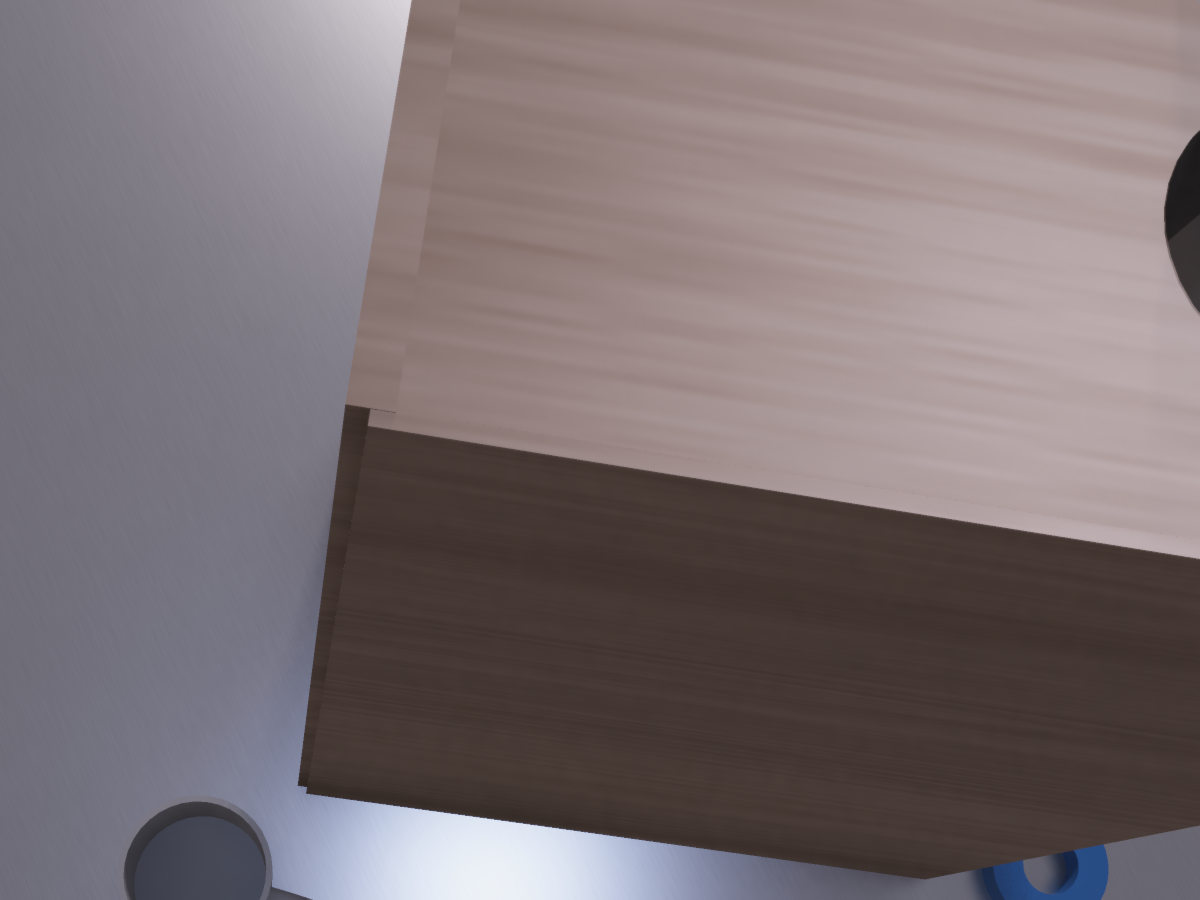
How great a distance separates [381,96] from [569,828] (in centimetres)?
43.9

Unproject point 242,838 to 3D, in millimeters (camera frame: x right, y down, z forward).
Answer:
(-188, 205, 1078)

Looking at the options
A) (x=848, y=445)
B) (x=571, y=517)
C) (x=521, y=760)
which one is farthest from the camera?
(x=521, y=760)

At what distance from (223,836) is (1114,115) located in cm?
75.5

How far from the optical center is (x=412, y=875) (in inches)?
42.95

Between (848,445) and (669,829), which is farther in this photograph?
(669,829)

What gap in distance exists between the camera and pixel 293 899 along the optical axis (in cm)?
100.6

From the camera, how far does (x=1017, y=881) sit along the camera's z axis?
3.679ft

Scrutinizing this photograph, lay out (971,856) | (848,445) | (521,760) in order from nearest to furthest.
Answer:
(848,445) < (521,760) < (971,856)

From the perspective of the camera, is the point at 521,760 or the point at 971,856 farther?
the point at 971,856

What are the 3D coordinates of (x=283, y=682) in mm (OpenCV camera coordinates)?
(-171, 126, 1107)

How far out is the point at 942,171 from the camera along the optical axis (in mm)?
437

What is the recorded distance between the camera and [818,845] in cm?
103.3

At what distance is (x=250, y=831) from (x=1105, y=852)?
1.535 ft

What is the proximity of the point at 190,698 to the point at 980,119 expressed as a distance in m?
0.750

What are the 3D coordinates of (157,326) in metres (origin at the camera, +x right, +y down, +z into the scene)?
(-0.248, -0.069, 1.148)

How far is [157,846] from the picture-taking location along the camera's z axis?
1071 millimetres

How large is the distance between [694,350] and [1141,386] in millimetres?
96

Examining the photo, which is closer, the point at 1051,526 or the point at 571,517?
the point at 1051,526

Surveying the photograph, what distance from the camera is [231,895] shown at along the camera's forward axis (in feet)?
3.511

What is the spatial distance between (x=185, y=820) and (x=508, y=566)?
2.047 feet

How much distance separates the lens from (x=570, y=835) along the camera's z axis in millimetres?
1109

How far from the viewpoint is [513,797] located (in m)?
0.992
